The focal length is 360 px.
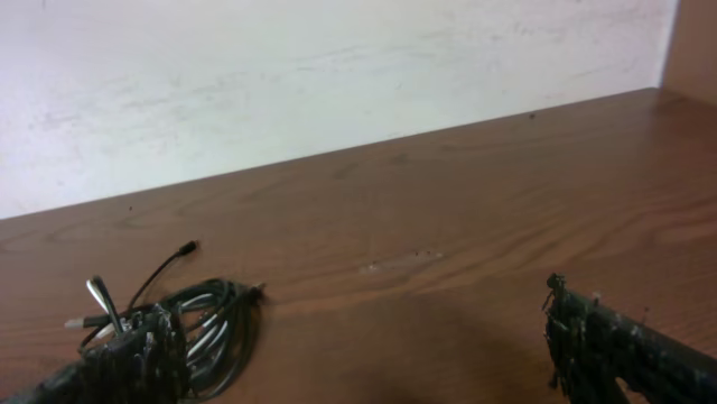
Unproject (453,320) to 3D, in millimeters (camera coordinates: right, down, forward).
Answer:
(79, 96, 291)

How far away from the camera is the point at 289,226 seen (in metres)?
0.452

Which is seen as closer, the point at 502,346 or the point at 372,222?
the point at 502,346

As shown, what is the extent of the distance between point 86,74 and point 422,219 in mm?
528

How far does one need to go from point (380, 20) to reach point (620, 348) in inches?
21.54

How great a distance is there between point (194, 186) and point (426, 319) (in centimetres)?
46.0

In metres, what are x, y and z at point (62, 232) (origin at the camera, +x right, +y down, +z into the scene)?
(-0.439, 0.049, 0.539)

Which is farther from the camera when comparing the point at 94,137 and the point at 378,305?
the point at 94,137

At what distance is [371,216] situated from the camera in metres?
0.438

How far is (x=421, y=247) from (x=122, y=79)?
0.501 meters

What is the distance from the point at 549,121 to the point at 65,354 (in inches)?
26.85

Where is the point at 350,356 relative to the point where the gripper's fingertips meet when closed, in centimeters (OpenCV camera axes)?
(-0.4, 8.5, 18.5)

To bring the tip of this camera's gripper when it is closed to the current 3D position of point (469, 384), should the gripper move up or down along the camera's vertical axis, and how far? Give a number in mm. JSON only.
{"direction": "down", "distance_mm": 90}

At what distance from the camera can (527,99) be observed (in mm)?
609

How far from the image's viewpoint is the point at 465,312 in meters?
0.296

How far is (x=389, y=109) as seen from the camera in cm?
59.6

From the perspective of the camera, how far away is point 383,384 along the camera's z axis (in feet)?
0.838

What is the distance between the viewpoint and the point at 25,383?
311 mm

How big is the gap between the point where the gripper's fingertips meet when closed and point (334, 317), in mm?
232

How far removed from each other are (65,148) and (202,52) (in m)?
0.280

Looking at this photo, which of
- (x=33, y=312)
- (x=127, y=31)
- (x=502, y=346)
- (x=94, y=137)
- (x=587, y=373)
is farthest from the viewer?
(x=94, y=137)

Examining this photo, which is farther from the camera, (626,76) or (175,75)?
(626,76)

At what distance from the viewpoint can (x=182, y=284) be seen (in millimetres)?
388

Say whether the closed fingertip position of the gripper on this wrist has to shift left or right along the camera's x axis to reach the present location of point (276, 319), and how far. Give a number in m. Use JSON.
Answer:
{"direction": "left", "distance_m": 0.071}

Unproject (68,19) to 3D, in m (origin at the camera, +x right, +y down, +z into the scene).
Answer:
(-0.394, -0.248, 0.495)

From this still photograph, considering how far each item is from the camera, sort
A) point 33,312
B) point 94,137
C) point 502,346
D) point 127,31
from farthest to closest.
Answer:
1. point 94,137
2. point 127,31
3. point 33,312
4. point 502,346

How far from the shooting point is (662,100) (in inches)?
22.63
